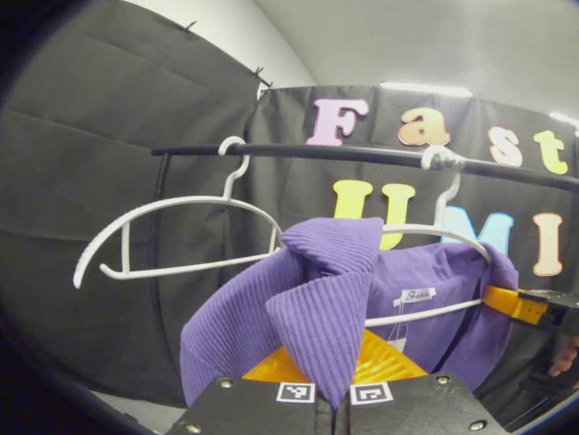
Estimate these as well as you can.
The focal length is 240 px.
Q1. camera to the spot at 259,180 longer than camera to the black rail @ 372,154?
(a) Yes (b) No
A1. (a) Yes

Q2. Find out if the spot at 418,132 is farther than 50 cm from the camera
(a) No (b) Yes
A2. (b) Yes

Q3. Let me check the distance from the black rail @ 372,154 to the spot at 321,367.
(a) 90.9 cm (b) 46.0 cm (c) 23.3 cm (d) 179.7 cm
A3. (c) 23.3 cm

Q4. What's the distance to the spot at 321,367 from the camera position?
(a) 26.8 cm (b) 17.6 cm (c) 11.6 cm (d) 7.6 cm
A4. (d) 7.6 cm

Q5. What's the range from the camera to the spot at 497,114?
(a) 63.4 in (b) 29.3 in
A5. (b) 29.3 in

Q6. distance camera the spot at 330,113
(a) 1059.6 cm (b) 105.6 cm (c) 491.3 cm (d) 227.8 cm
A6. (b) 105.6 cm

